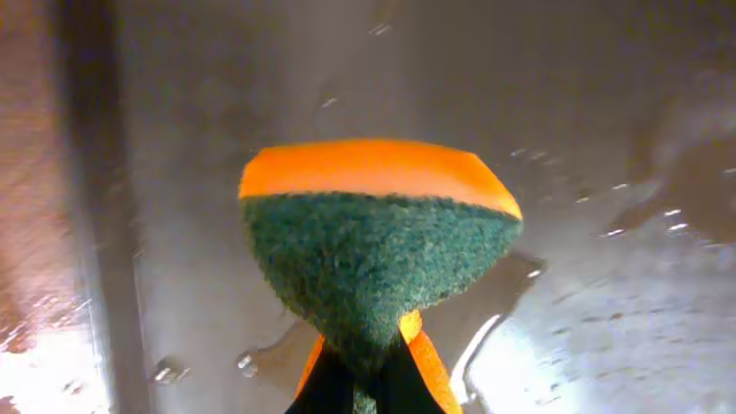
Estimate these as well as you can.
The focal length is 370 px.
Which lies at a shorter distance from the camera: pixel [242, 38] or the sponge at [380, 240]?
The sponge at [380, 240]

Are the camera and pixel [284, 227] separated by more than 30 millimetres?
Yes

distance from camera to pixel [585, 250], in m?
0.18 metres

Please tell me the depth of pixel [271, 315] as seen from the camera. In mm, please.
164 millimetres

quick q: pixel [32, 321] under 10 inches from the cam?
Yes

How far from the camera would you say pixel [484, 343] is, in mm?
184 millimetres

